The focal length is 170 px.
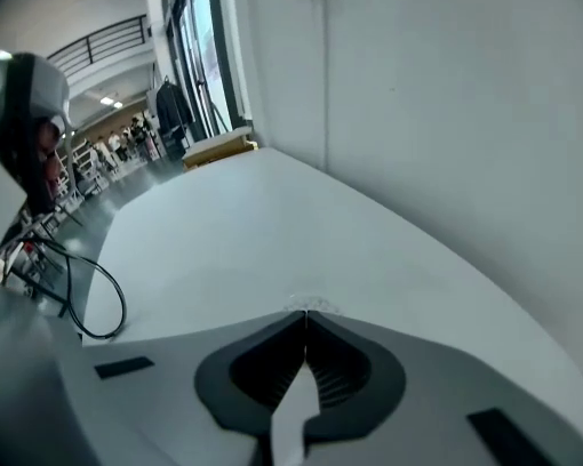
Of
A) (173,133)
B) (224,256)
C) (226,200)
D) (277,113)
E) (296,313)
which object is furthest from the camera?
(173,133)

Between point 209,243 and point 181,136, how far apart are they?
3.784m

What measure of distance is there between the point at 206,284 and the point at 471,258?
490mm

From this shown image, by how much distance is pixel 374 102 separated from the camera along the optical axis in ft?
0.870

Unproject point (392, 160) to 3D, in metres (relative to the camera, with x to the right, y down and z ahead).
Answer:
(0.208, -0.153, 0.306)

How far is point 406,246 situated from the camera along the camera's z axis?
0.739 ft

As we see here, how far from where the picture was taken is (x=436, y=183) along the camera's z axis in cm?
25.4

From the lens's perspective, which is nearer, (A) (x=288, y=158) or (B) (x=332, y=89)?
(B) (x=332, y=89)

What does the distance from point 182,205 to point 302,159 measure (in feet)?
1.227

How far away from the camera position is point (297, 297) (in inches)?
7.86

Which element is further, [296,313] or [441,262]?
[441,262]

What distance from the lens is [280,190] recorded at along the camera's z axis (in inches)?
14.71

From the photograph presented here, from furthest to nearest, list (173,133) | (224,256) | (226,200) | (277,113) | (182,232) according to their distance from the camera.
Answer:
(173,133) → (277,113) → (226,200) → (182,232) → (224,256)

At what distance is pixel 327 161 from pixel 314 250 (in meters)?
0.319

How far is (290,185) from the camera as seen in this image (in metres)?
0.382

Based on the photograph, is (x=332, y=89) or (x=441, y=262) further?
(x=332, y=89)

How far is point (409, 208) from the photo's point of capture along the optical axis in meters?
0.326

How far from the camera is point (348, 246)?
243 millimetres

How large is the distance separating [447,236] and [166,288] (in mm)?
521

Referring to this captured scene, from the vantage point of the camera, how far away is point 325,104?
0.354 meters

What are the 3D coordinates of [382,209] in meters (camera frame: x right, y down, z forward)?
(0.166, -0.043, 0.288)

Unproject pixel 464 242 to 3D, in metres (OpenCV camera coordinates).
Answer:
(0.347, 0.022, 0.249)

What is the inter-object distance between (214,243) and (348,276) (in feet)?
0.710
